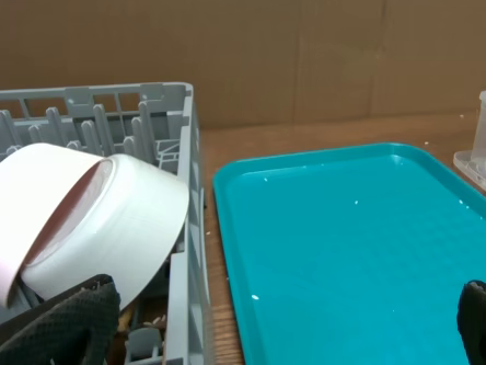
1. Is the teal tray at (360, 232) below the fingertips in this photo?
No.
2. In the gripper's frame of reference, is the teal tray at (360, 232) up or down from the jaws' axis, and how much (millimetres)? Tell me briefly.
Shift 155 millimetres down.
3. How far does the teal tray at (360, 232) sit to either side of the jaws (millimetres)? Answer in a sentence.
Relative to the jaws, the side-to-side position of the teal tray at (360, 232) is 75 millimetres to the right.
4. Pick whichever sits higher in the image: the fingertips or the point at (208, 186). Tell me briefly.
In the image, the point at (208, 186) appears higher than the fingertips.
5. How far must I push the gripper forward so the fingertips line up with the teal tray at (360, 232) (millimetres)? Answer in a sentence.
The along-axis distance from the fingertips to the teal tray at (360, 232) works out to 238 millimetres.
